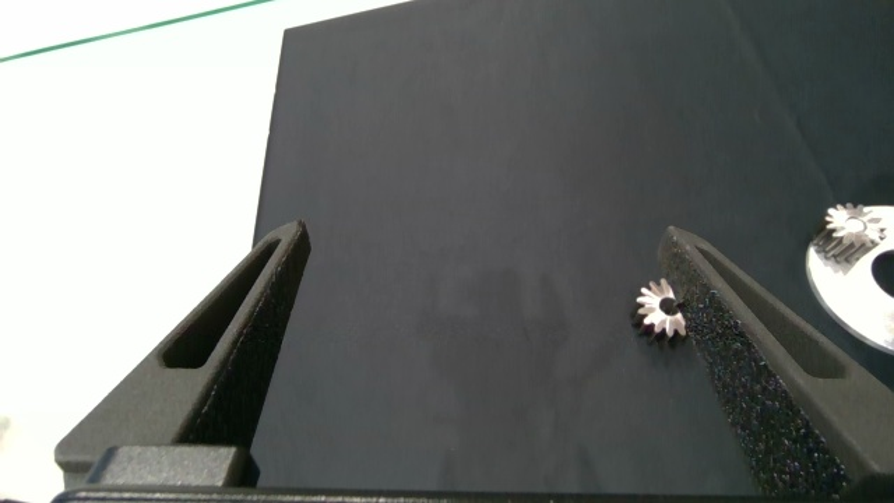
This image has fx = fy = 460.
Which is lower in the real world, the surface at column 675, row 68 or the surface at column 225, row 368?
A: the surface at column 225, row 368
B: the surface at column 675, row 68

B

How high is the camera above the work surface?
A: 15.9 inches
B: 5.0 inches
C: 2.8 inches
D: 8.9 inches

A

